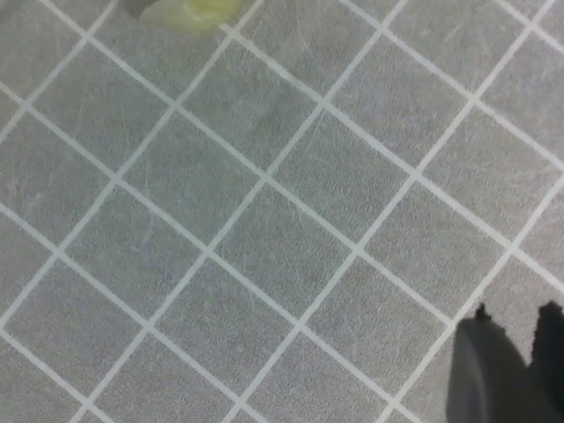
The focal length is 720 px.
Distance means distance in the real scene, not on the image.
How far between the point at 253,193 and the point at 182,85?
56 millimetres

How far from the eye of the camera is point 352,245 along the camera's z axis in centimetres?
30.7

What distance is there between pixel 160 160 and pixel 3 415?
12.4 cm

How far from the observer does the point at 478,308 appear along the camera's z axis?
1.011 feet

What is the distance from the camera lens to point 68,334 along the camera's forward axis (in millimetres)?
297

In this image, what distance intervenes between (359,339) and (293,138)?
3.52 inches

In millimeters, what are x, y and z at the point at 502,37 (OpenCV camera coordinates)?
(95, -76, 319)

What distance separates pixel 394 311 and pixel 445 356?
0.091ft

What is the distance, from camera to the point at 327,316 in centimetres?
30.5

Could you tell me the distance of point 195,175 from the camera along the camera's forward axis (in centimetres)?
30.4

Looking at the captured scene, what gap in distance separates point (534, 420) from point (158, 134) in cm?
23.5

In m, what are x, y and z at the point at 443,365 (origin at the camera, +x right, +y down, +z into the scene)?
(0.067, 0.064, 0.306)

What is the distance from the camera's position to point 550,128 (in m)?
0.32

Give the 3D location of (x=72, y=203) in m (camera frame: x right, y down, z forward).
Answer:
(-0.089, -0.003, 0.300)

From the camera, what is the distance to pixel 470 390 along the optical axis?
9.5 centimetres

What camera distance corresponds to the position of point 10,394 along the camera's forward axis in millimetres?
294

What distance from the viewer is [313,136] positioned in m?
0.31

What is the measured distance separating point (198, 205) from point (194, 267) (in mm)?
26
